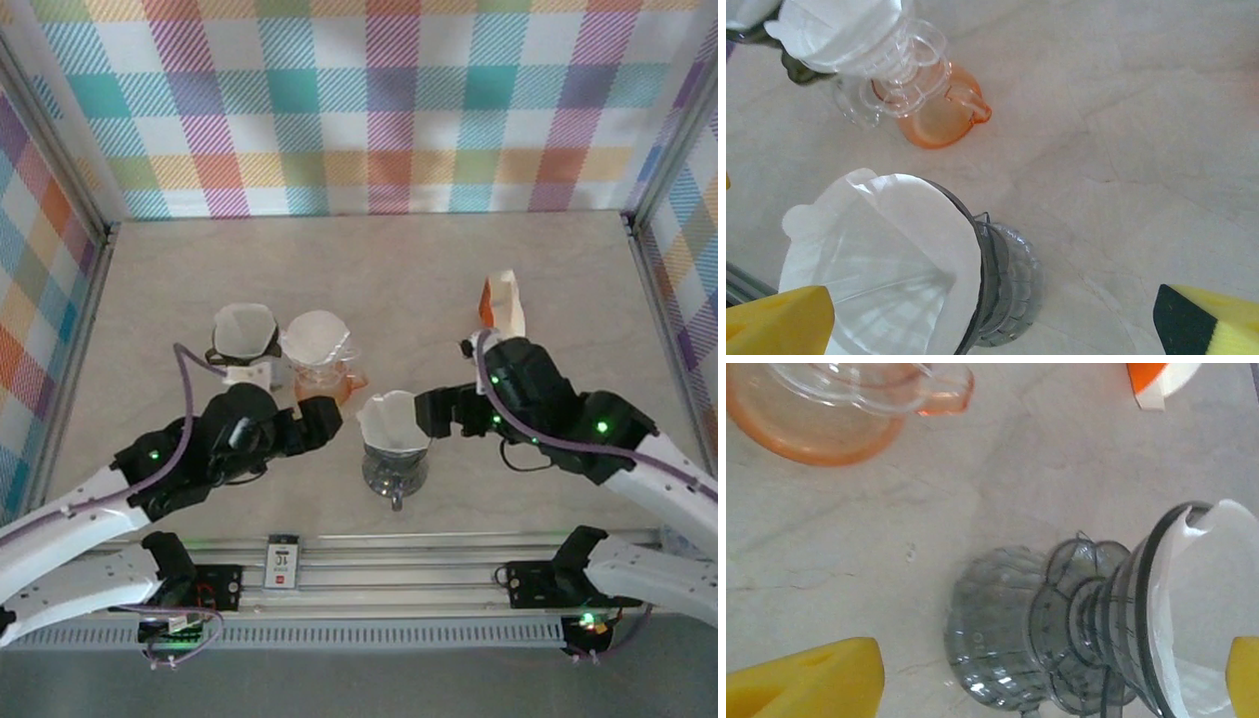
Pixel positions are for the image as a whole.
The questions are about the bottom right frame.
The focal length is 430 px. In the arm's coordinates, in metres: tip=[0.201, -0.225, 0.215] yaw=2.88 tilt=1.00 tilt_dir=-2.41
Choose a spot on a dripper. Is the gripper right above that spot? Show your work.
Dripper: at (1025, 632)
Where the gripper would land: (821, 650)
Gap right in the picture ≈ 0.071 m
Gap up in the picture ≈ 0.009 m
Picture right, in the arm's axes = (cos(yaw), sin(yaw)) = (cos(2.88), sin(2.88)) = (-0.966, 0.259)
Picture up, in the arm's axes = (-sin(yaw), cos(yaw)) = (-0.259, -0.966)
Move = gap right × picture right + gap up × picture up = 0.071 × (-0.966, 0.259) + 0.009 × (-0.259, -0.966) = (-0.071, 0.010) m
Target = tip + move = (0.201, -0.225) + (-0.071, 0.010) = (0.130, -0.215) m
Length of the move = √((-0.071)² + 0.010²) = 0.072 m
Lined up (within 0.02 m)? 0.072 ≥ 0.02, so no
